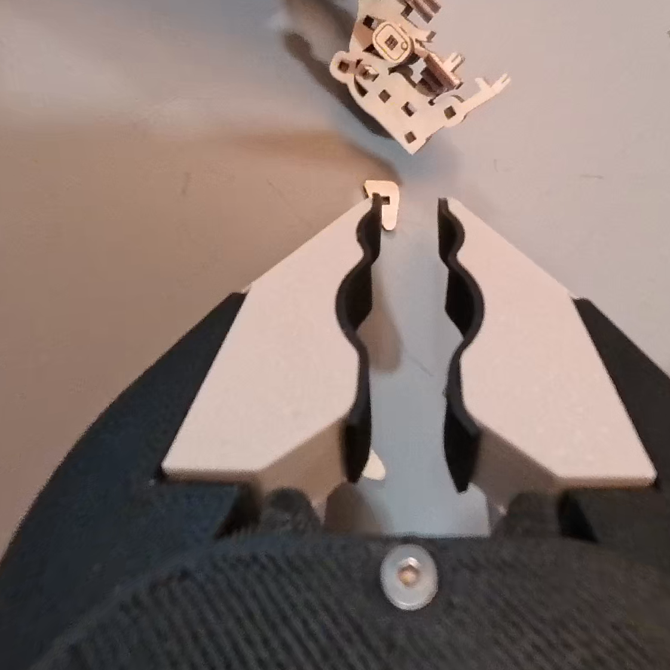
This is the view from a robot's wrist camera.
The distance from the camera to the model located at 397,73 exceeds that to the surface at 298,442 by 6.1 centimetres.
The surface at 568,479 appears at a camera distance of 6.4 centimetres.
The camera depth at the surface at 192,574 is 5.9 centimetres.
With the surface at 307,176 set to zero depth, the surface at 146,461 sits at -8.7 centimetres.
